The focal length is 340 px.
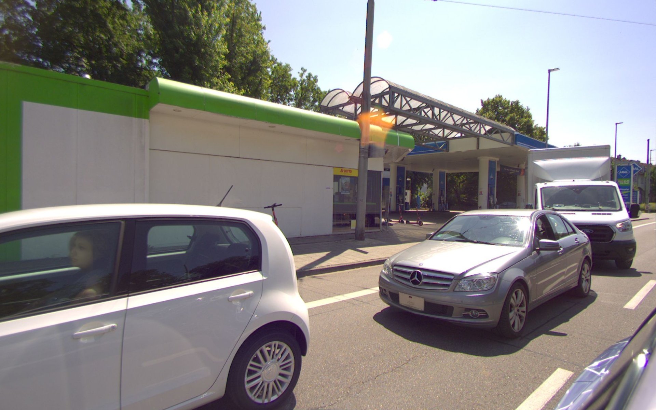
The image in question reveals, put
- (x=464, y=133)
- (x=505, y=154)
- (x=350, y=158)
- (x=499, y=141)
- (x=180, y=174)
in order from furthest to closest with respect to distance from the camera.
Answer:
(x=505, y=154), (x=499, y=141), (x=464, y=133), (x=350, y=158), (x=180, y=174)

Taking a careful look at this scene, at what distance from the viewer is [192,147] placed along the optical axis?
29.7 feet

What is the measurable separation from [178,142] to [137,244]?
22.2ft

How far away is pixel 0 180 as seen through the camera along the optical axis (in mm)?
6537

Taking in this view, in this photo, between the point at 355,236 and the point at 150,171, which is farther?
the point at 355,236

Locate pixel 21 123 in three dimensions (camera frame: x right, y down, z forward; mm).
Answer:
(-5988, -1479, 6711)

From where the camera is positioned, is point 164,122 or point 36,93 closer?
point 36,93

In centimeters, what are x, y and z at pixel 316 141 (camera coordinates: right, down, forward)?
(-24, -198, 1172)

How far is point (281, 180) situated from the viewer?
35.8 ft

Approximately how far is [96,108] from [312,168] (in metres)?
6.33

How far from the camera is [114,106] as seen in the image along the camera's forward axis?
7.72m

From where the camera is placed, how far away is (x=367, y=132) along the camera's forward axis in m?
11.5

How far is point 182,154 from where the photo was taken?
8.97 m

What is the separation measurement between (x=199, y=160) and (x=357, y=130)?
5.15 metres

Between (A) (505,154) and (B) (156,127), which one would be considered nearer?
(B) (156,127)

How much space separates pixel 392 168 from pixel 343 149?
2157 cm

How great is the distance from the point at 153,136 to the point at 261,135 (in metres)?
3.06

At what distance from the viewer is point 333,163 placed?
482 inches

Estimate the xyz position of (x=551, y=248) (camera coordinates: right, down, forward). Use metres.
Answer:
(3.07, 0.62, 4.57)

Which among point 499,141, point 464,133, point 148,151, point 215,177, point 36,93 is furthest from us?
point 499,141

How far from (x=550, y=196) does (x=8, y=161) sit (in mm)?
13210

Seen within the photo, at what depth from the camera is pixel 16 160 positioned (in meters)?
6.68

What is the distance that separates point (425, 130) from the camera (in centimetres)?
2092
